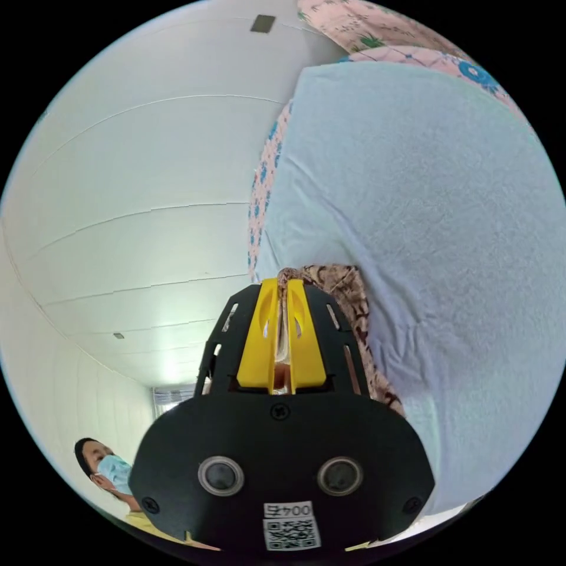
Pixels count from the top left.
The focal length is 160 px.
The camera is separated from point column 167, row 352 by 174 cm.
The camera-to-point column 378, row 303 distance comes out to 21 cm.
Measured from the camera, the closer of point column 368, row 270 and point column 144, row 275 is point column 368, row 270.
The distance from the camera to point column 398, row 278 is 18 cm.
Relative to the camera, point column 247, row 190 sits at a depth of 79 cm.
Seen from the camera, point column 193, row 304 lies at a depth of 130 cm.
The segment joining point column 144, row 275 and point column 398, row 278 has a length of 134 cm.
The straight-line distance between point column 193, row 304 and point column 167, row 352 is 110 cm.
